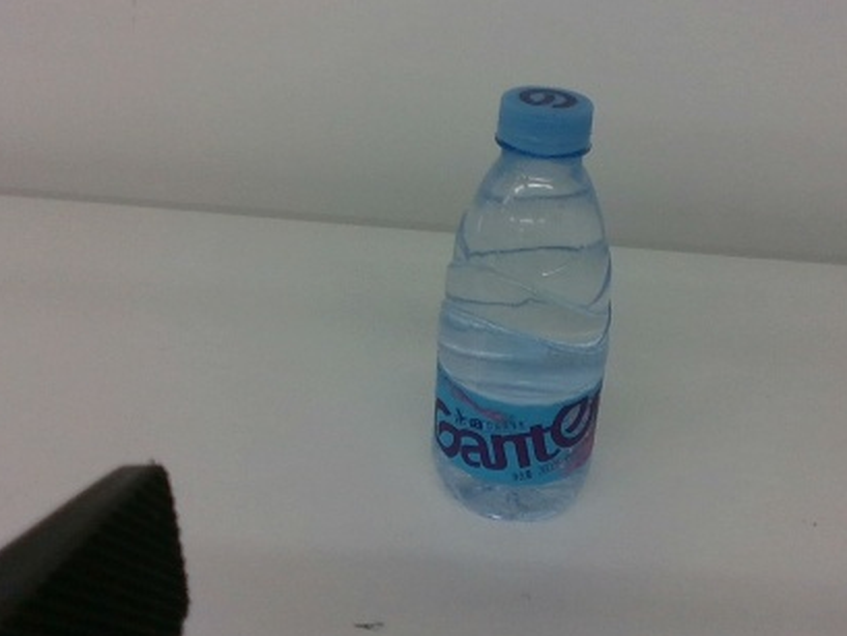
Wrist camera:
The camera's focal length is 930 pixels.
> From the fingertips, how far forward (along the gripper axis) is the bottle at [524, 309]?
20.8 cm
